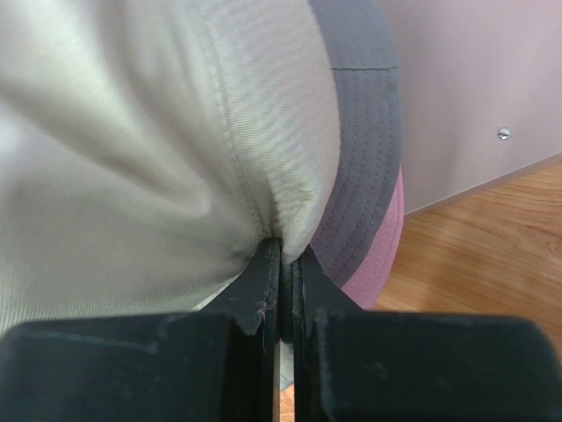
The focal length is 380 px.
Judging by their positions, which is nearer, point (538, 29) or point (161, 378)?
point (161, 378)

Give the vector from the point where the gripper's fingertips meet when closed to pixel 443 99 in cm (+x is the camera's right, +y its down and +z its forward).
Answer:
(11.1, -9.5, 11.2)

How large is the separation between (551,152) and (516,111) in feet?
0.112

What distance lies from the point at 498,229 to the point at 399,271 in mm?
76

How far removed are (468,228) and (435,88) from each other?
0.104 meters

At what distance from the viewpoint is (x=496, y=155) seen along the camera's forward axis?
24.7cm

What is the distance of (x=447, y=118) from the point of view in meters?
0.260

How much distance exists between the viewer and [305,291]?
9.4 cm

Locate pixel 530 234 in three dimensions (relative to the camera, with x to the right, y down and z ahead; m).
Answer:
(0.175, 0.017, 0.258)

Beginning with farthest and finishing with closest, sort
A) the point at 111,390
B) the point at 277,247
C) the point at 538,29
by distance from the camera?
the point at 538,29 → the point at 277,247 → the point at 111,390

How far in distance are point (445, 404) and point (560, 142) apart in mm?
270

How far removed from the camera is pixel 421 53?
0.268m

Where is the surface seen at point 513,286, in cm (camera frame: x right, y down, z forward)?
(16.6, 5.4, 26.3)

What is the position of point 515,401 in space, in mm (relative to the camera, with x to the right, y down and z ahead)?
(19, 15, 29)

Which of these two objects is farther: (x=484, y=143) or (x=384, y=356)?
(x=484, y=143)

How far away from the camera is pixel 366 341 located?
33mm

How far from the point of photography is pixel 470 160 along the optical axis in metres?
0.254

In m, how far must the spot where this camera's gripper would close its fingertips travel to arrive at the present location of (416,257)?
0.169

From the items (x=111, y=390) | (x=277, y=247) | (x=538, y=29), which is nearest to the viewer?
(x=111, y=390)

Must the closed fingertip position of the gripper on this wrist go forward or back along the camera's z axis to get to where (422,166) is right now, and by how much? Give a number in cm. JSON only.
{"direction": "forward", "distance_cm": 11.7}

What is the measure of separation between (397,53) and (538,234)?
16.4 cm

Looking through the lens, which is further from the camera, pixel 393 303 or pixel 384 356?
pixel 393 303

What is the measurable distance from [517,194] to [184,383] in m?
0.290

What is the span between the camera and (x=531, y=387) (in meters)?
0.030

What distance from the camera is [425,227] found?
0.282 metres

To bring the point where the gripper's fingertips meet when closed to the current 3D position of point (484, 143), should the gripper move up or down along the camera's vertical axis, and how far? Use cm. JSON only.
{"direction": "up", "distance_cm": 6.2}

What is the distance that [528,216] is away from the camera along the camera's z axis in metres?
0.258
